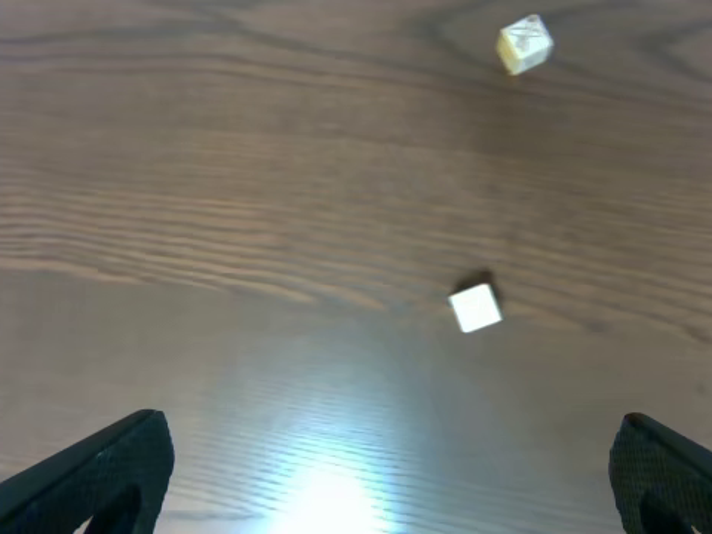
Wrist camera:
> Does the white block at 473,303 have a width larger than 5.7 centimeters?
No
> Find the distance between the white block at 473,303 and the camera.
It's about 37.1 centimeters away.
